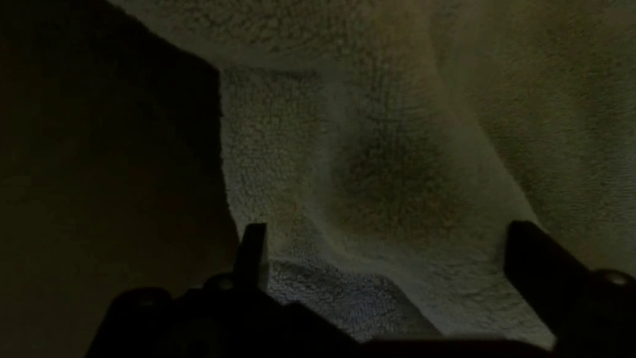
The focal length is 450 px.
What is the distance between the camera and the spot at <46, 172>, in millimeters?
190 millimeters.
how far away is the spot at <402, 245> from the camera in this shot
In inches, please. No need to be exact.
7 inches.
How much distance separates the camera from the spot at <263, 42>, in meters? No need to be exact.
0.14 meters.
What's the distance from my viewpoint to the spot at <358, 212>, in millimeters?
167 millimeters.
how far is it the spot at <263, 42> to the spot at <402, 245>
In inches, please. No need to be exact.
3 inches.
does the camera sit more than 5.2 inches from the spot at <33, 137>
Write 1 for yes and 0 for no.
1
